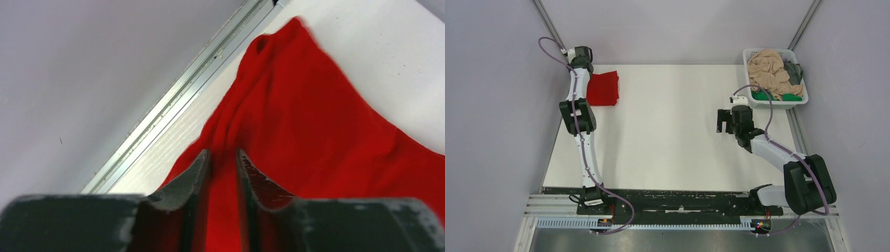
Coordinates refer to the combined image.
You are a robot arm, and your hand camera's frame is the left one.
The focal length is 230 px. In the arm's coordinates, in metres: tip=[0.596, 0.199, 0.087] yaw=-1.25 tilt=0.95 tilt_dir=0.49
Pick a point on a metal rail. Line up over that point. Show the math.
Metal rail: pixel (172, 105)
Spot straight below the gripper: (233, 151)
Gap right in the image ≈ -0.076 m
Gap up in the image ≈ 0.046 m
Image right, in the arm's axes = (cos(yaw), sin(yaw)) = (cos(-1.25), sin(-1.25)) = (0.315, -0.949)
Image up, in the arm's axes = (-sin(yaw), cos(yaw)) = (0.949, 0.315)
Move = gap right × image right + gap up × image up = -0.076 × (0.315, -0.949) + 0.046 × (0.949, 0.315) = (0.020, 0.087) m
Goal = tip + move = (0.596, 0.199) + (0.020, 0.087) = (0.616, 0.286) m
Length of the move = √(0.020² + 0.087²) = 0.089 m
Lined up before the move (within 0.02 m)? 0.089 ≥ 0.02, so no
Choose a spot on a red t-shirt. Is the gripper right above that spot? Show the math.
Red t-shirt: pixel (314, 121)
Spot straight below the gripper: (233, 151)
Gap right in the image ≈ 0.064 m
Gap up in the image ≈ 0.024 m
Image right, in the arm's axes = (cos(yaw), sin(yaw)) = (cos(-1.25), sin(-1.25)) = (0.315, -0.949)
Image up, in the arm's axes = (-sin(yaw), cos(yaw)) = (0.949, 0.315)
Move = gap right × image right + gap up × image up = 0.064 × (0.315, -0.949) + 0.024 × (0.949, 0.315) = (0.043, -0.053) m
Goal = tip + move = (0.596, 0.199) + (0.043, -0.053) = (0.639, 0.146) m
Length of the move = √(0.043² + (-0.053)²) = 0.068 m
Lined up (within 0.02 m)? 0.068 ≥ 0.02, so no
